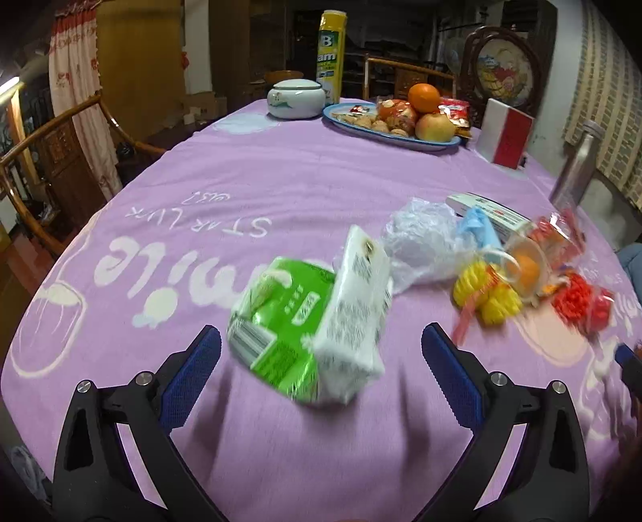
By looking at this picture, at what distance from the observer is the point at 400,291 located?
181 millimetres

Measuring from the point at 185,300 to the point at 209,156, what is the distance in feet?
0.882

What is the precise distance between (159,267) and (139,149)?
86.1 centimetres

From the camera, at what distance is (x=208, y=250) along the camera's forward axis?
0.659 feet

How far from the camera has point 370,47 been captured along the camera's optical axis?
3.389 m

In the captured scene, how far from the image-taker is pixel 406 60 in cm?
333.4

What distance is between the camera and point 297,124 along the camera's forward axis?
468mm

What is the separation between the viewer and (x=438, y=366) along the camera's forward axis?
89 mm

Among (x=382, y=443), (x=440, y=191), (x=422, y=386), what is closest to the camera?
(x=382, y=443)

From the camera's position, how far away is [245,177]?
293 millimetres

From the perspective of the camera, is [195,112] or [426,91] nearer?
[426,91]

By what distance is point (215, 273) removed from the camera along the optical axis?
0.185 metres

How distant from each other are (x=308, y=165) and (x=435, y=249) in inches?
8.55

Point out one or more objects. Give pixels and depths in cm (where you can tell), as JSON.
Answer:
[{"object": "white jar", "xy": [295, 98], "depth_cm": 45.5}, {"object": "purple tablecloth", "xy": [281, 181], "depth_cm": 28.7}, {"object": "wooden chair", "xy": [60, 161]}, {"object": "yellow can", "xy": [331, 52], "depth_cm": 44.6}, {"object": "white plastic bag", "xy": [425, 237], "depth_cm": 17.6}]

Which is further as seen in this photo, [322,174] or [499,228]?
[322,174]

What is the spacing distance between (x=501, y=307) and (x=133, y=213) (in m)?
0.382

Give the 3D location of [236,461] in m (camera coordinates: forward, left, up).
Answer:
(0.094, 0.046, -0.110)

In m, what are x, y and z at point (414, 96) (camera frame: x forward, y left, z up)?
(0.397, -0.186, 0.325)
